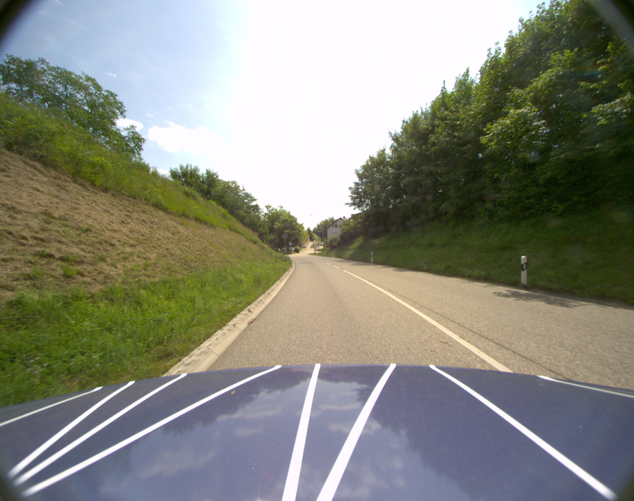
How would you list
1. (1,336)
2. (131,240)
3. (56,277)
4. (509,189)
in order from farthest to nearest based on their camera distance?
(509,189), (131,240), (56,277), (1,336)

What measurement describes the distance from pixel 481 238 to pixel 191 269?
13811mm

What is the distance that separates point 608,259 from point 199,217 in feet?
57.4

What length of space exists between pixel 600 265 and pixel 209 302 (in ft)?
37.6

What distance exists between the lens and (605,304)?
5865mm

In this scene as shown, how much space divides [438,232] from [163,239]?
16931 millimetres

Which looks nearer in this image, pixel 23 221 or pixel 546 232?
pixel 23 221

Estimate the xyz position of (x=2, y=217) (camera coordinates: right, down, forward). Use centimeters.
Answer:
(-525, -60, 370)

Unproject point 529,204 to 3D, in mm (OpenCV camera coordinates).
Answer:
(9392, -2140, 9875)

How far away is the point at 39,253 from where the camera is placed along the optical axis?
373cm

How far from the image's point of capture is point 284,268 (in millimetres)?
15767

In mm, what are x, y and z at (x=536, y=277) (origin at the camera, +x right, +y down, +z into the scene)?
(7785, 873, 7928)

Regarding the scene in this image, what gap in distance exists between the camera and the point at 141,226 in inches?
291

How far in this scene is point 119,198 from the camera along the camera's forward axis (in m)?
7.79

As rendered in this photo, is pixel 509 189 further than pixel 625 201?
Yes

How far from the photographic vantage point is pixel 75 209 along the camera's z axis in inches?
213

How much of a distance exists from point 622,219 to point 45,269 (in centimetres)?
1468

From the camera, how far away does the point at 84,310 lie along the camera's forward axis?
3.47 m

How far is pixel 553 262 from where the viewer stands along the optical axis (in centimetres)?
796

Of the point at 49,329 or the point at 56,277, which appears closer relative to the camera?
the point at 49,329

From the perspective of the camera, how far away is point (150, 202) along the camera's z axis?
30.5 ft

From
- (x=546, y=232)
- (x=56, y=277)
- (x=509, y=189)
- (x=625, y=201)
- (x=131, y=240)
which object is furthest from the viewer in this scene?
(x=509, y=189)

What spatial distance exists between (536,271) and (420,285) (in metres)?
3.97
